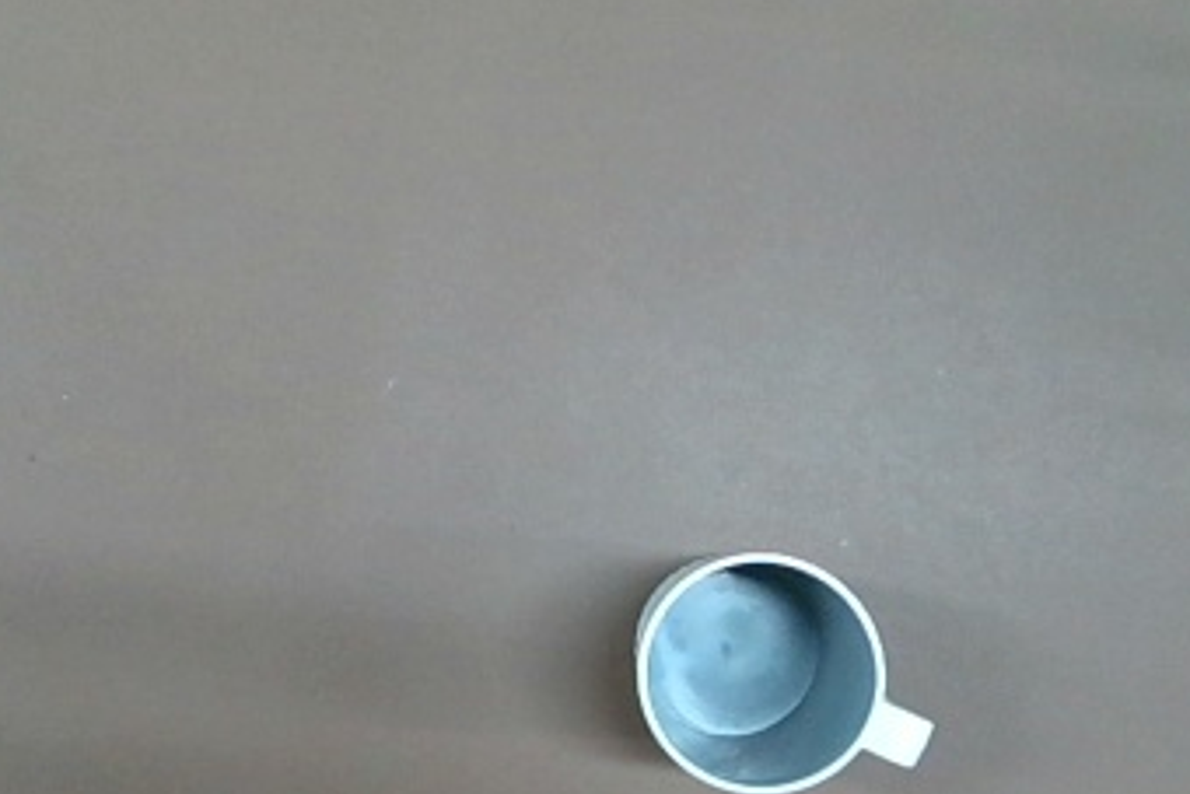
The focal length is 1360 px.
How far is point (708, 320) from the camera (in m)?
0.535
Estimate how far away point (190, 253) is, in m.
0.542
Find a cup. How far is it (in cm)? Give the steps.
Position in the image: (757, 648)
Endpoints: (638, 698), (878, 649)
Size in pixels = √((878 − 638)² + (698 − 649)²) = 245 px
True size ≈ 9.5 cm
Depth = focal length × true size / size in pixels = 1360 × 9.5 / 245 = 52.7 cm
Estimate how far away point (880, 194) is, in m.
0.529
